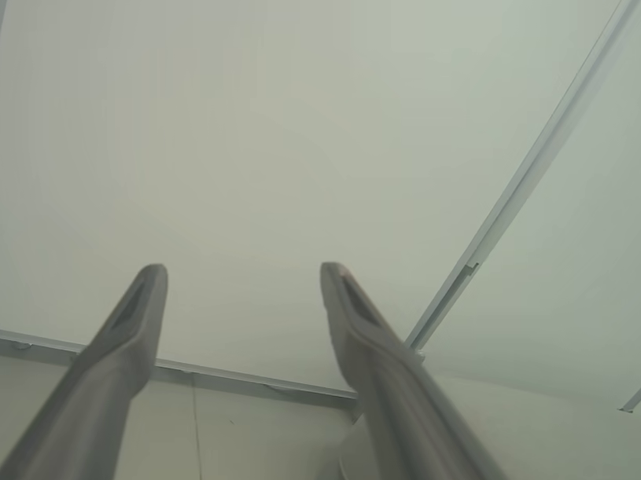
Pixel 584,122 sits 84.1 cm from the camera.
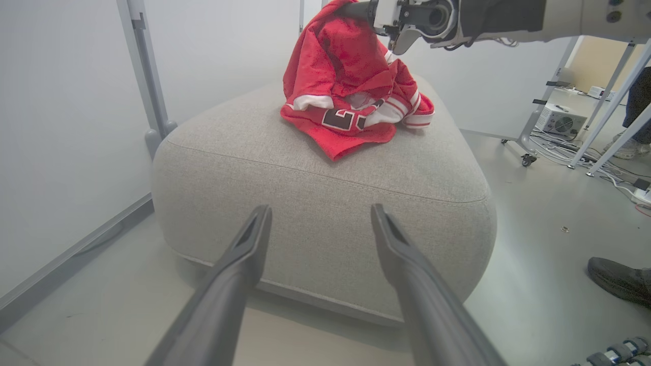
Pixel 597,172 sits 124.1 cm from the camera.
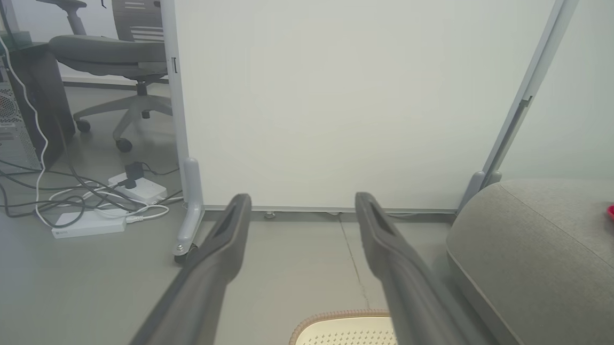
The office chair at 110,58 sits 105.4 cm from the camera.
